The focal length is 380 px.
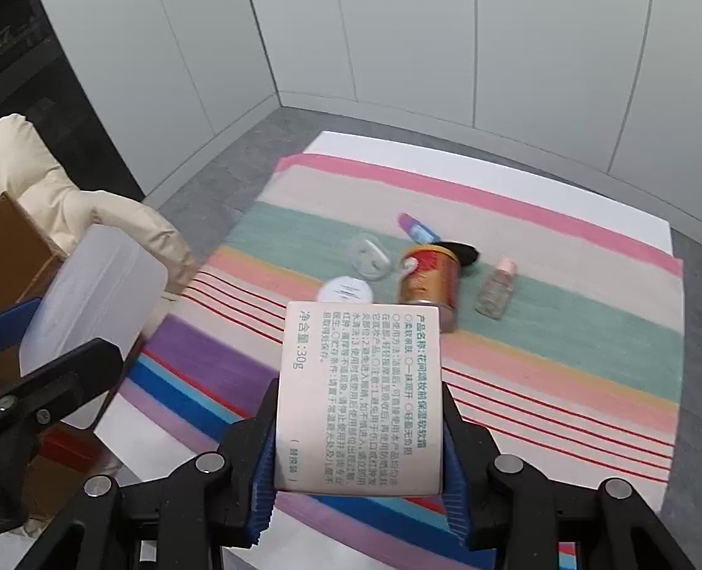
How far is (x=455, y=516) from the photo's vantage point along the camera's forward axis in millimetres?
72

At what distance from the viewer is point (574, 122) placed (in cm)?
91.1

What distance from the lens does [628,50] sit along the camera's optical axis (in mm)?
637

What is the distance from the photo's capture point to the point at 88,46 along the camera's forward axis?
780 mm

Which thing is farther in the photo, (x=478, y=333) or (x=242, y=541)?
(x=478, y=333)

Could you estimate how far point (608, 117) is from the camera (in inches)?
32.43

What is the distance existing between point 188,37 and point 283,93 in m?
0.546

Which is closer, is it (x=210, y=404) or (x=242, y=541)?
(x=242, y=541)

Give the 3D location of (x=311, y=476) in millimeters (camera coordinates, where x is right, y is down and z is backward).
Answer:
(-10, 47, -86)

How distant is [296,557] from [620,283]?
1.384 feet

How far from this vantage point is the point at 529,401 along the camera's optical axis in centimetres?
30.0

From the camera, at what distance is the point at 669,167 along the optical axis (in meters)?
0.782

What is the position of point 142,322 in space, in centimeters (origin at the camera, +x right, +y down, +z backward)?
(-7.7, 1.3, -12.6)

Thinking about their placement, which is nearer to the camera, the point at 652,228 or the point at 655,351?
the point at 655,351

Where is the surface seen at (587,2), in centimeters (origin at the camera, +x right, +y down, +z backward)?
(58.0, -70.3, -61.3)

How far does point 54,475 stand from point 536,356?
1.770 ft

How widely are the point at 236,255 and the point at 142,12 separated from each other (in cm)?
108.6

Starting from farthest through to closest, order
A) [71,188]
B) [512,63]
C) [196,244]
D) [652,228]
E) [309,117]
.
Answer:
[309,117] → [196,244] → [512,63] → [71,188] → [652,228]

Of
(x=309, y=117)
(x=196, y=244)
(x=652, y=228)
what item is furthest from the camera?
(x=309, y=117)

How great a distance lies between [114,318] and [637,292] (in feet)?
1.502

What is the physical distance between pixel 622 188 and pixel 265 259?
3.637ft

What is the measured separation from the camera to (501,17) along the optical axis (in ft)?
2.618

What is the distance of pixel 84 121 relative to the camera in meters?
0.905
